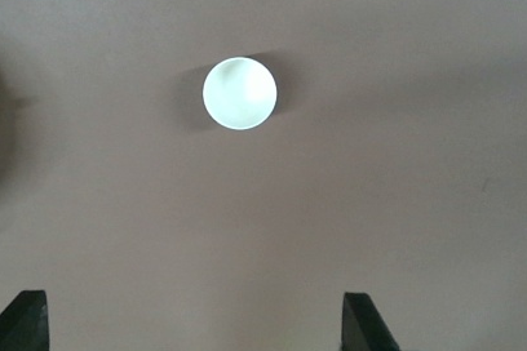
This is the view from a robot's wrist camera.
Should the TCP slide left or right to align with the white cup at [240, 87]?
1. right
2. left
1
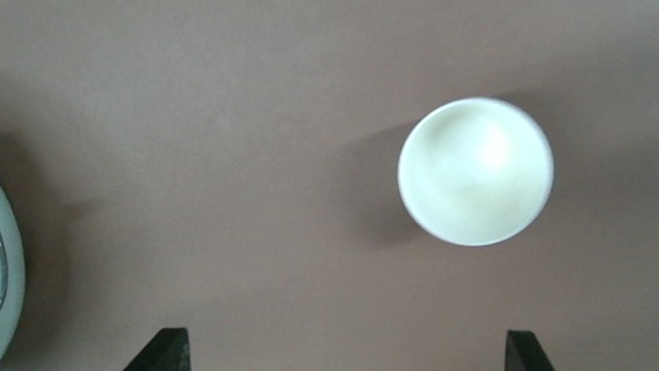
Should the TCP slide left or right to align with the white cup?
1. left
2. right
2
